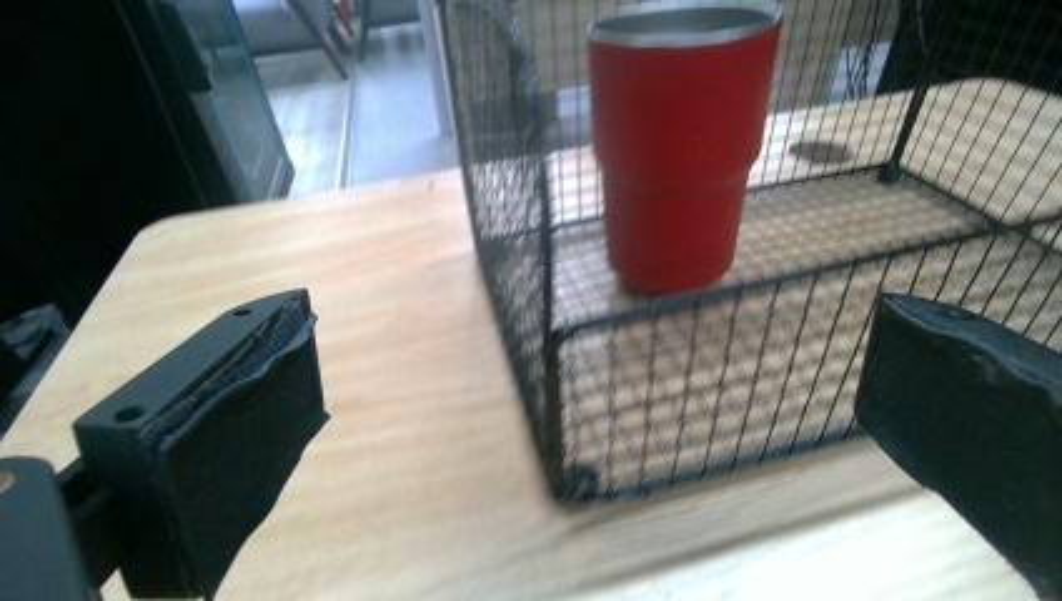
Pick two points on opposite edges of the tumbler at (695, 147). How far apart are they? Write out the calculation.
Physical size ≈ 7.6 cm
Edge pixels: (594, 147), (760, 147)
Size in the image = 760 − 594 = 166 px
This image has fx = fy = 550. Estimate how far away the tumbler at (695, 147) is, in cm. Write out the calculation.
Depth = focal length × physical size ÷ size in the image = 550 × 7.6 ÷ 166 = 25.2 cm
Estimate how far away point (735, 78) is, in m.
0.22
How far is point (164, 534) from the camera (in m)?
0.06
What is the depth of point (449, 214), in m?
0.41
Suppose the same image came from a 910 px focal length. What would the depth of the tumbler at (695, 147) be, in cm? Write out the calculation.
Depth = focal length × physical size ÷ size in the image = 910 × 7.6 ÷ 166 = 41.7 cm
